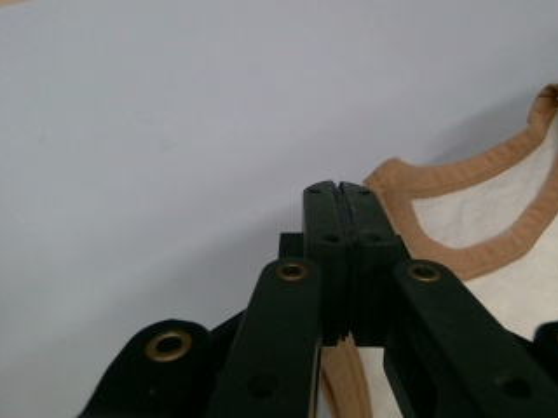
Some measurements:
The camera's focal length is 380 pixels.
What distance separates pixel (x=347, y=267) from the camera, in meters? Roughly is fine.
0.09m.
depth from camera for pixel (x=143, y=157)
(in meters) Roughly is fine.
0.21m.
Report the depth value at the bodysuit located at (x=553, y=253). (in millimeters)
165mm.
